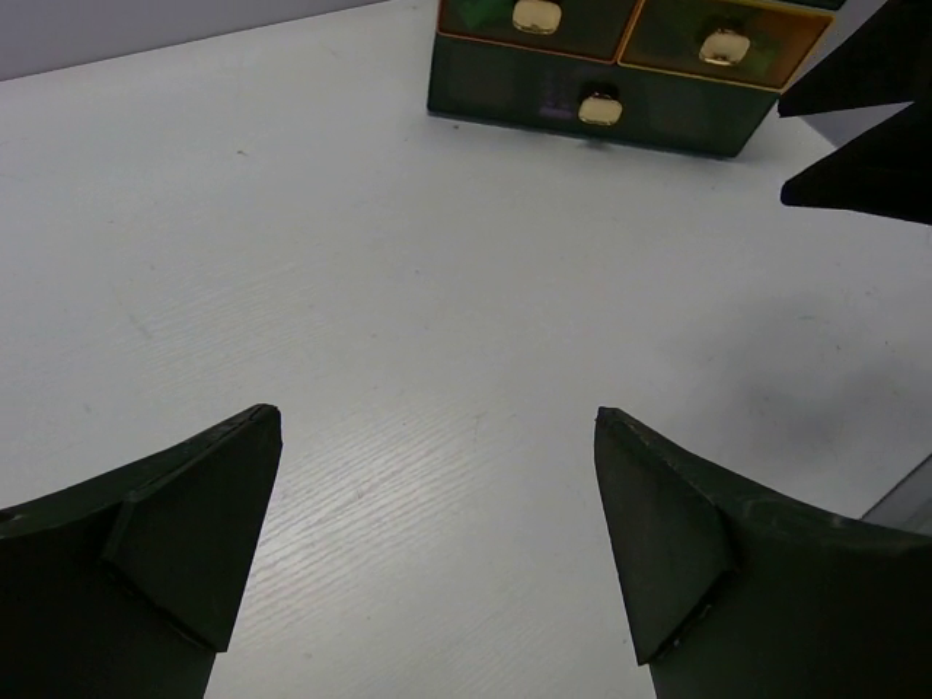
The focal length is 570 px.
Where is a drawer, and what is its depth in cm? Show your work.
Pixel: (739, 42)
Edge pixels: (635, 22), (810, 52)
Apparent size = sqrt((810 - 635)**2 + (52 - 22)**2) = 178 px
True size ~ 15.4 cm
Distance = focal length * true size / apparent size = 570 * 15.4 / 178 = 49.3 cm
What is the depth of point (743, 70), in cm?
49.9
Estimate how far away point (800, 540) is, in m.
0.062
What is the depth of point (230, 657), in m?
0.321
